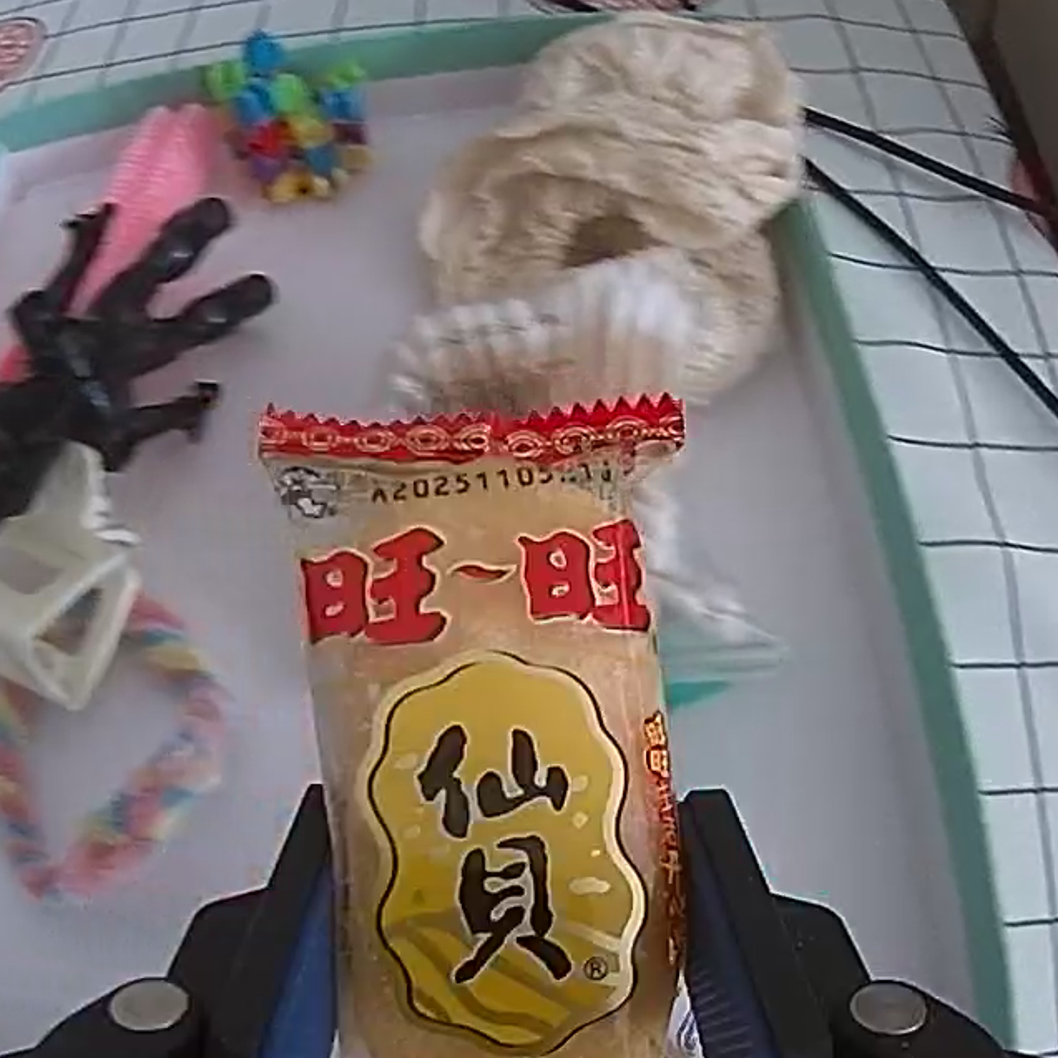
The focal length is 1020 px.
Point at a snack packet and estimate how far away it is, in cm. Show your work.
Location: (472, 555)
Opposite edges: (329, 813), (671, 798)
Size in the image = √((671 − 329)² + (813 − 798)²) = 342 px
Physical size ≈ 3.7 cm
Distance from the camera = focal length × physical size ÷ size in the image = 1020 × 3.7 ÷ 342 = 11.0 cm
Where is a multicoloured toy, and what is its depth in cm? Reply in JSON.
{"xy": [298, 137], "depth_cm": 25.5}
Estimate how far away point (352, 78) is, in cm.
25.7
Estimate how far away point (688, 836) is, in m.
0.11
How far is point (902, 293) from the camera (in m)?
0.26
